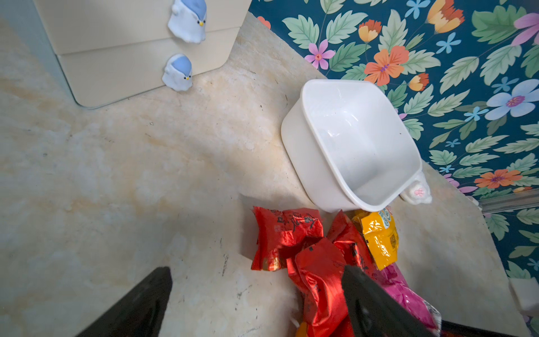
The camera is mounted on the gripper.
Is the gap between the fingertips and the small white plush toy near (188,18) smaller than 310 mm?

yes

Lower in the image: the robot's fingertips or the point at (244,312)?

the point at (244,312)

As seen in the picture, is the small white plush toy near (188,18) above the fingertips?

yes

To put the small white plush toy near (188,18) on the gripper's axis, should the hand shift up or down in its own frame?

up

